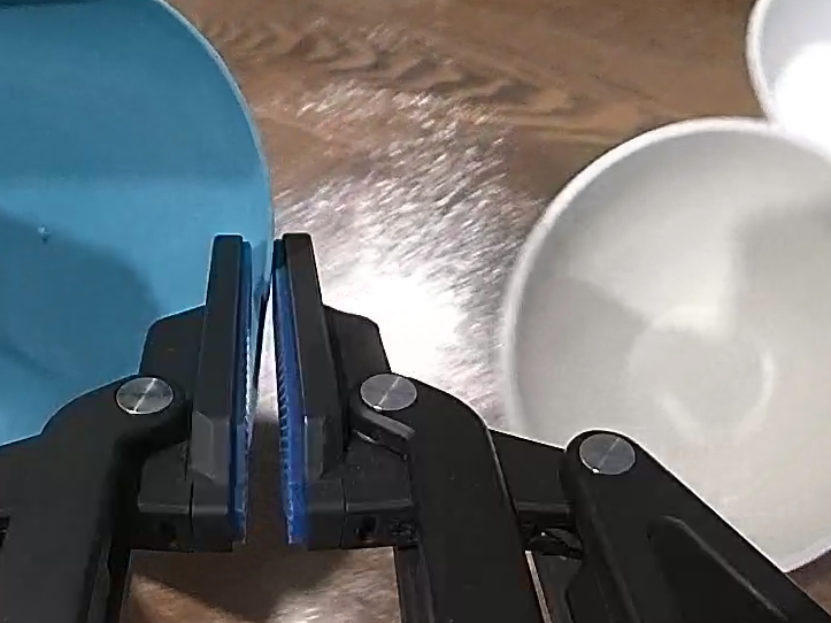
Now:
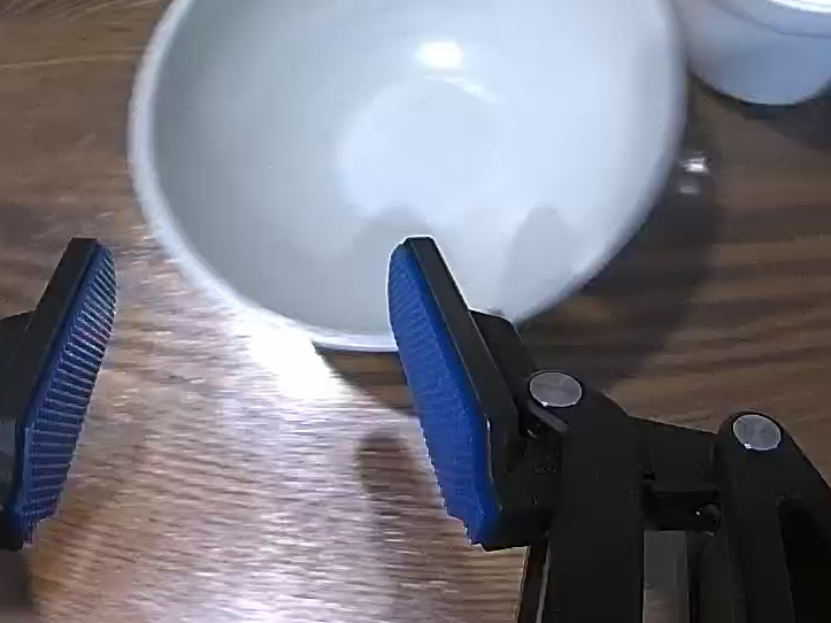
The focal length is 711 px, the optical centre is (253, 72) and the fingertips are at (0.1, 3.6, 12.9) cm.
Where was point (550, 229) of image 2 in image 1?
[783, 485]
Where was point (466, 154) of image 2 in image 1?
[733, 395]
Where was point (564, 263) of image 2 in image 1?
[790, 526]
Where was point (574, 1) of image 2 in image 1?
out of view
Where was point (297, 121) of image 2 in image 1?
[609, 315]
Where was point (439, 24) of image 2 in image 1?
[754, 272]
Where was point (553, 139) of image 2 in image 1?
[807, 410]
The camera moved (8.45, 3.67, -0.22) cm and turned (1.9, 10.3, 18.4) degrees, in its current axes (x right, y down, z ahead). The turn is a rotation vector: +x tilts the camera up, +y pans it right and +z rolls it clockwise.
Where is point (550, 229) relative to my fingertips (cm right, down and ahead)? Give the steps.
Same point in image 1: (783, 485)
Lens distortion: too large to triangulate
Depth by eye ~ 16.5 cm
Right of the camera ~ 7.5 cm
Down from the camera ~ 4.0 cm
From the fingertips = (right, down, depth) - fingertips = (7.5, 4.0, 16.5) - (0.1, 3.6, 12.9) = (7.4, 0.4, 3.6) cm
Between the fingers? no
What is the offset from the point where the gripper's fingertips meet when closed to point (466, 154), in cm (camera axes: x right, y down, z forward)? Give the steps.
Same point in image 1: (733, 395)
Lens distortion: too large to triangulate
Depth by eye ~ 20.1 cm
Right of the camera ~ 6.2 cm
Down from the camera ~ 2.4 cm
From the fingertips = (right, down, depth) - fingertips = (6.2, 2.4, 20.1) - (0.1, 3.6, 12.9) = (6.1, -1.2, 7.2) cm
Between the fingers? no
